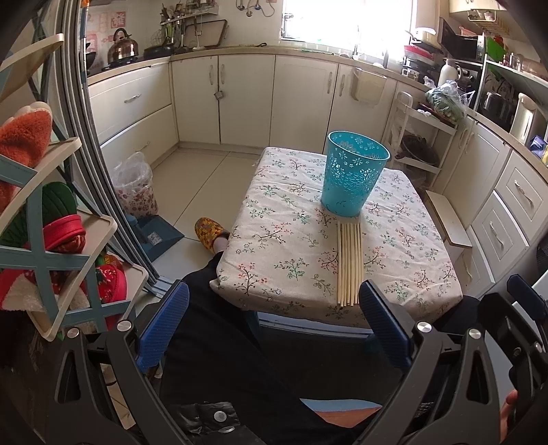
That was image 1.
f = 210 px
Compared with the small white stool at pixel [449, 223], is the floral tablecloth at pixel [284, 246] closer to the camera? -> Yes
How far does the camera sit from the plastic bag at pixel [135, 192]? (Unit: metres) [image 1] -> 0.803 metres
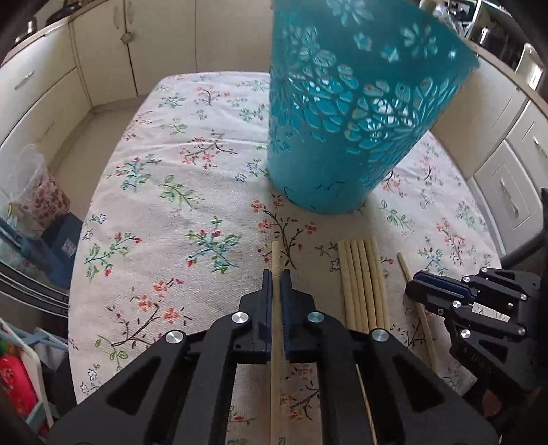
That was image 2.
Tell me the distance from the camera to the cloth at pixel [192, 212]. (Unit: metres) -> 0.153 metres
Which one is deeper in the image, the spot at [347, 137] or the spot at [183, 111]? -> The spot at [183, 111]
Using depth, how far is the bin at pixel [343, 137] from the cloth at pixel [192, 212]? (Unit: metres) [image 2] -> 0.117 metres
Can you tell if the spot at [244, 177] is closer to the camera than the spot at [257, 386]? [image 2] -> No
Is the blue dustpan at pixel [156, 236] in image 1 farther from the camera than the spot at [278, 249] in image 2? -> Yes
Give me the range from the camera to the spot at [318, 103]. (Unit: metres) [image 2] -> 0.091 metres
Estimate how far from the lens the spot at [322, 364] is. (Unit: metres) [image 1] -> 0.565 metres
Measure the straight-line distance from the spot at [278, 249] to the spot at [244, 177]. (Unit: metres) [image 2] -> 0.072 metres
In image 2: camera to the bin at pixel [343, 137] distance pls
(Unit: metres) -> 0.100 metres
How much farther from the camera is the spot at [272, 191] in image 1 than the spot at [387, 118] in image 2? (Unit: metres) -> 0.415 metres
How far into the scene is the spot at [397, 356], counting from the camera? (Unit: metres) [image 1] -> 0.061 metres
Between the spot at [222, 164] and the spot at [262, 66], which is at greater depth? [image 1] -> The spot at [222, 164]
